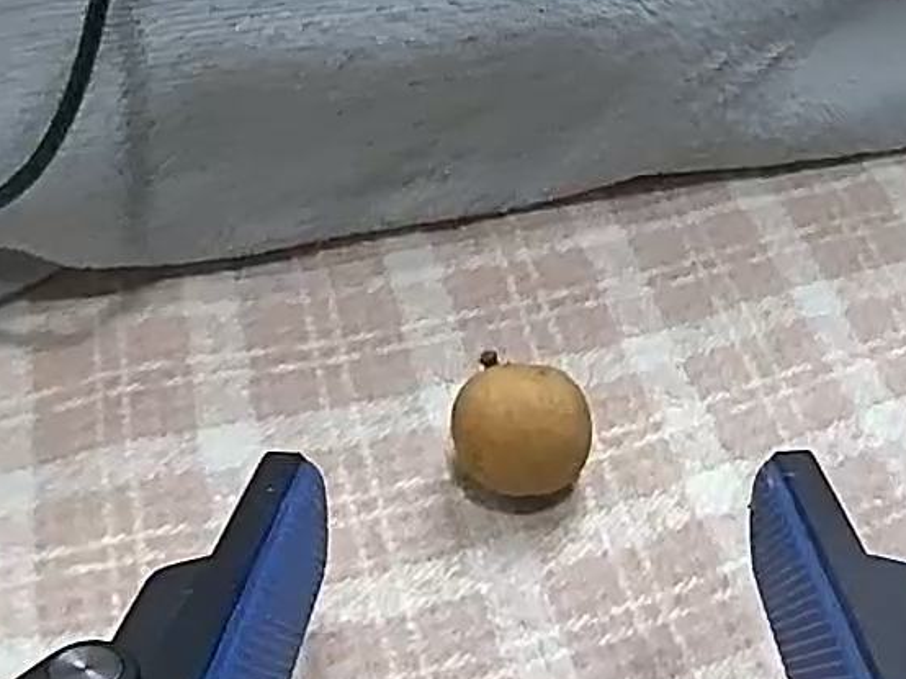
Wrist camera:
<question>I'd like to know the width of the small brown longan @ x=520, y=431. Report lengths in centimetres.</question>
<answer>3</answer>
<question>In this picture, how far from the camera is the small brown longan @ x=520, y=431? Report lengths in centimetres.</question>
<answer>18</answer>
